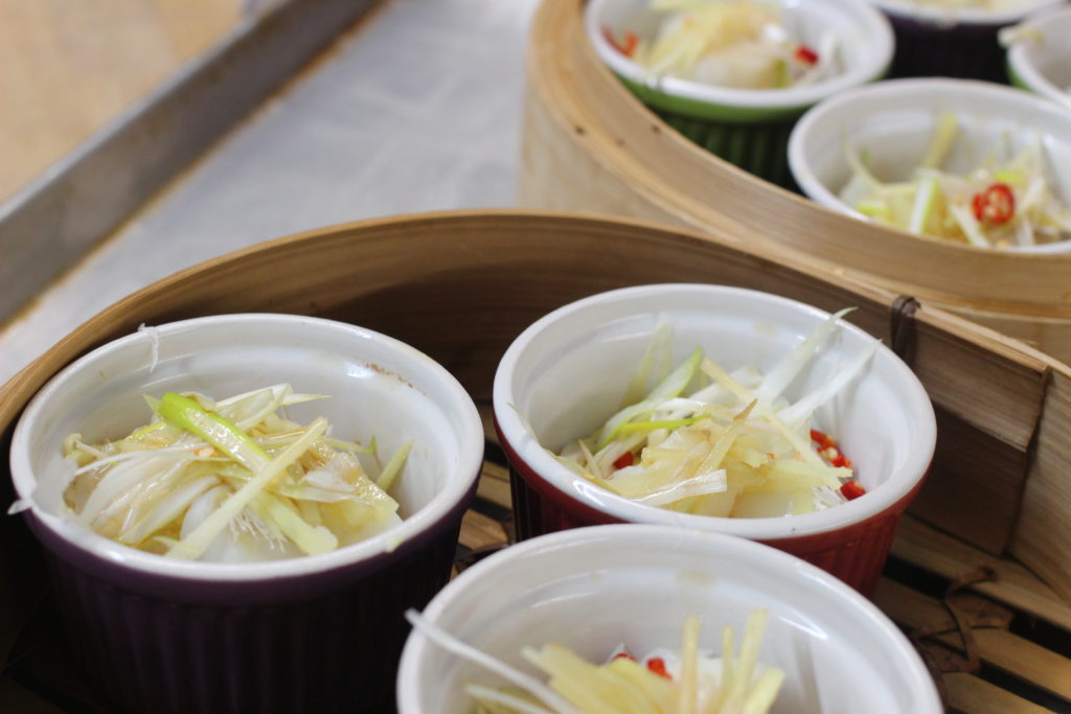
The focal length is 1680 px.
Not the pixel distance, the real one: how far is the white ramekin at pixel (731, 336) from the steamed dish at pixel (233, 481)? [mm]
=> ~113 millimetres
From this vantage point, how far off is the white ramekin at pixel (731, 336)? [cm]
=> ~35.9 centimetres
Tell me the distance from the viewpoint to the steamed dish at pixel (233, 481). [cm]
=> ~30.7 centimetres
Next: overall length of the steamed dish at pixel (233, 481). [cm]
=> ~5.8 centimetres
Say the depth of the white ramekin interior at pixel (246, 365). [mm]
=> ~335 millimetres
